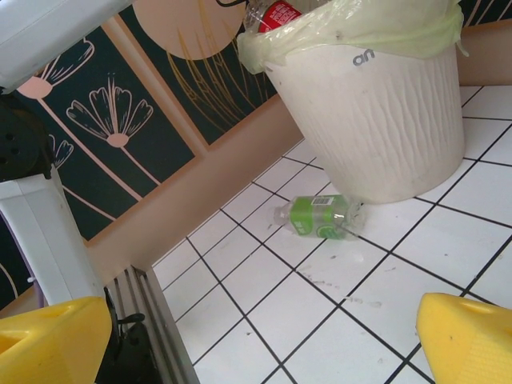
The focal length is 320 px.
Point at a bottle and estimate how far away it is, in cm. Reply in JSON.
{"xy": [330, 216], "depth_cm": 45.3}
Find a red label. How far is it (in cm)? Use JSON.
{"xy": [280, 14], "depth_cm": 40.7}
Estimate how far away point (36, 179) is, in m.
0.33
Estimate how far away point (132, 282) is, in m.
0.69
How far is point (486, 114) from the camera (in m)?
0.53
